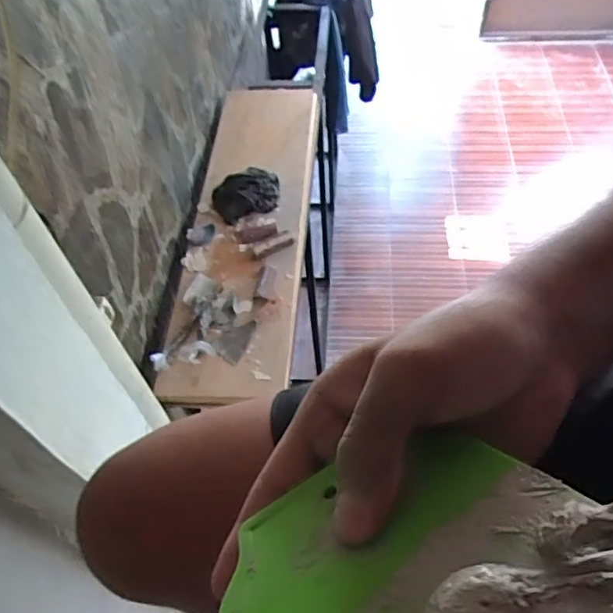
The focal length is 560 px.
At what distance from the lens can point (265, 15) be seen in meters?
2.48

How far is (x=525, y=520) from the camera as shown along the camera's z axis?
0.16m

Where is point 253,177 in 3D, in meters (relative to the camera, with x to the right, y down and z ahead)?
(-0.148, -0.360, 1.570)

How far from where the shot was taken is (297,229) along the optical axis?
4.950 ft

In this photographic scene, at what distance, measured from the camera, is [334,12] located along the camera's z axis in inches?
98.72

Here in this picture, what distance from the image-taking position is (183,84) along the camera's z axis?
1.56 metres

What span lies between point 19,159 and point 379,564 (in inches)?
33.60

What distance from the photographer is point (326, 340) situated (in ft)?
9.29

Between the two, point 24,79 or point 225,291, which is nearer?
point 24,79

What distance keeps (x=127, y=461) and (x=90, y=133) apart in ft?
2.73

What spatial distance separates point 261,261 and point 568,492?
1.34 meters

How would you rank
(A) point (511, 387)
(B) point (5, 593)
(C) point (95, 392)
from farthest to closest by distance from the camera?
1. (B) point (5, 593)
2. (C) point (95, 392)
3. (A) point (511, 387)

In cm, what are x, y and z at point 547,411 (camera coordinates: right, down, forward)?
(9.1, 4.0, 20.6)

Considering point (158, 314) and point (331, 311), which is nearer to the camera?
point (158, 314)

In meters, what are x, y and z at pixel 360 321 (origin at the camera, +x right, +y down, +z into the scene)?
(0.285, 0.080, 2.923)

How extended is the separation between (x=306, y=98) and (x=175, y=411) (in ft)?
3.77

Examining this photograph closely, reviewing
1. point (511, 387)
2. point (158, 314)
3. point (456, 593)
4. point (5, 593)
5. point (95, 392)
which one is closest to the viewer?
point (456, 593)

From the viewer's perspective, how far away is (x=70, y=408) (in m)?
0.76

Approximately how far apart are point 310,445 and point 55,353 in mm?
609

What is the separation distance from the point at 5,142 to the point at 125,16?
536 mm

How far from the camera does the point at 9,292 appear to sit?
61.7 cm

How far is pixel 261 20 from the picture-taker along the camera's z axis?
2.46 m

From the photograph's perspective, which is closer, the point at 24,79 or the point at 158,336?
the point at 24,79
